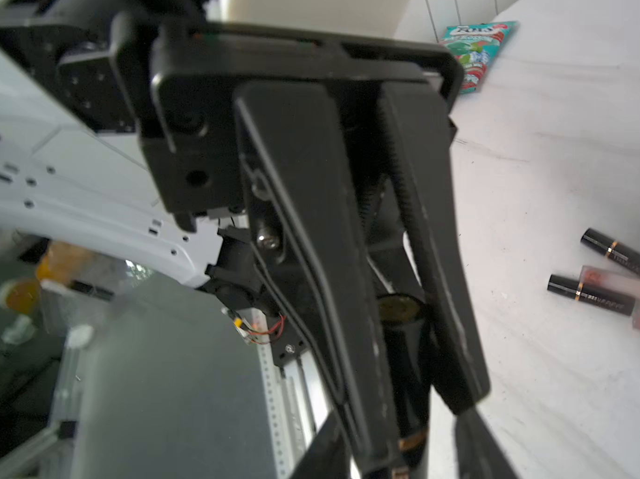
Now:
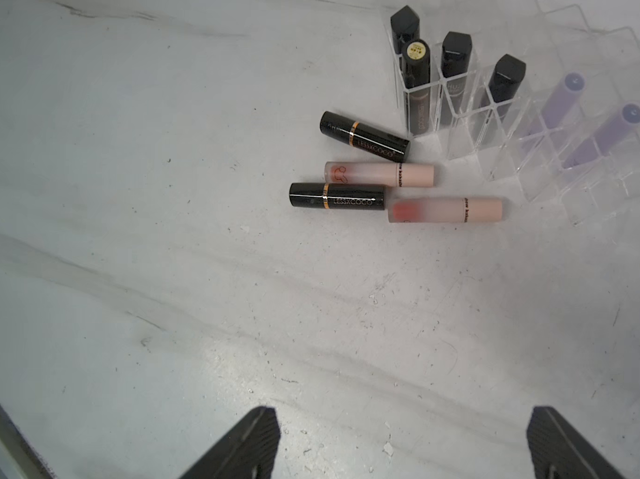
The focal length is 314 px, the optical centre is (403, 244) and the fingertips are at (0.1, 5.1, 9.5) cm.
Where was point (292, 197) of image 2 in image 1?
[550, 285]
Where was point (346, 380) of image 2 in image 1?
[567, 443]
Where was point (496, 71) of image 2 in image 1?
out of view
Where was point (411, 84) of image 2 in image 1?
out of view
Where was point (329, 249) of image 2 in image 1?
[570, 331]
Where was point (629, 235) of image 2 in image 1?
out of view
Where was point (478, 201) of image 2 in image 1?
out of view
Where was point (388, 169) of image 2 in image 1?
out of view
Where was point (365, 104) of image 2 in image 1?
[622, 227]
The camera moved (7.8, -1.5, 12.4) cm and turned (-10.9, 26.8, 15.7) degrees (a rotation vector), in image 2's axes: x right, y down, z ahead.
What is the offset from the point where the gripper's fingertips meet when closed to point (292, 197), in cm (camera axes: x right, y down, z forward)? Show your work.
In image 1: (550, 285)
Lens distortion: small
With the camera's turn undone = (550, 285) rotated by (10.9, -26.8, -15.7) degrees = (392, 205)
Parallax in x = 392 - 292 = 100 px
Pixels from centre = 392 - 403 = -11 px
Depth = (focal length * move right - pixels from centre * move ahead) / parallax = (314 * 7.8 - (-11) * 12.4) / 100 = (2449.2 - (-136.4)) / 100 = 2585.6 / 100 = 25.9 cm
Right of the camera ~ -9.2 cm
Down from the camera ~ -3.7 cm
Offset = (right, down, depth) - fingertips = (-9.2, -3.7, 25.9) - (0.1, 5.1, 9.5) = (-9.3, -8.8, 16.4) cm
Between the fingers? no
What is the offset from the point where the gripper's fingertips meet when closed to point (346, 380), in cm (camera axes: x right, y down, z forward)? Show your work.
In image 1: (567, 443)
Lens distortion: small
With the camera's turn undone = (567, 443) rotated by (10.9, -26.8, -15.7) degrees = (432, 326)
Parallax in x = 432 - 346 = 86 px
Pixels from centre = 432 - 403 = 29 px
Depth = (focal length * move right - pixels from centre * move ahead) / parallax = (314 * 7.8 - 29 * 12.4) / 86 = (2449.2 - 359.6) / 86 = 2089.6 / 86 = 24.3 cm
Right of the camera ~ -4.4 cm
Down from the camera ~ 9.8 cm
Offset = (right, down, depth) - fingertips = (-4.4, 9.8, 24.3) - (0.1, 5.1, 9.5) = (-4.5, 4.7, 14.8) cm
Between the fingers? no
